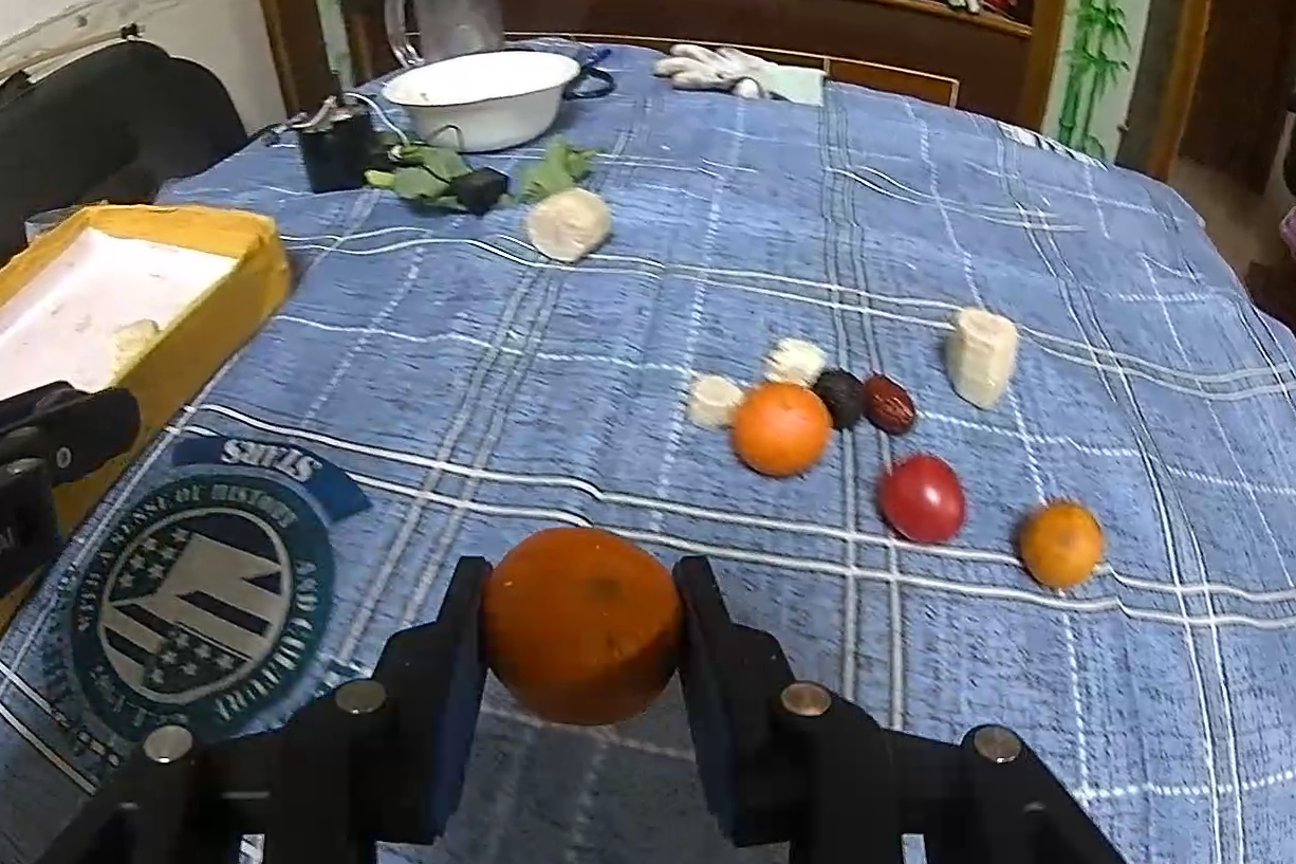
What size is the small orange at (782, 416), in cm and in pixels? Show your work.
True span ≈ 3.0 cm
Edge pixels: (782, 382), (782, 476)
Span in the image = 476 − 382 = 94 px
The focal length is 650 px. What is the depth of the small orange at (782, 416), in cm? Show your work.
Distance = focal length × true span ÷ span in the image = 650 × 3.0 ÷ 94 = 20.7 cm
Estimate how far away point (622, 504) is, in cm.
20.8
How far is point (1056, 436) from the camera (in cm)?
21.4
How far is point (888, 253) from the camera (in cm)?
31.2
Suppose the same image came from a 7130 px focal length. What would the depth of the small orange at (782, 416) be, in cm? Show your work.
Distance = focal length × true span ÷ span in the image = 7130 × 3.0 ÷ 94 = 227.6 cm
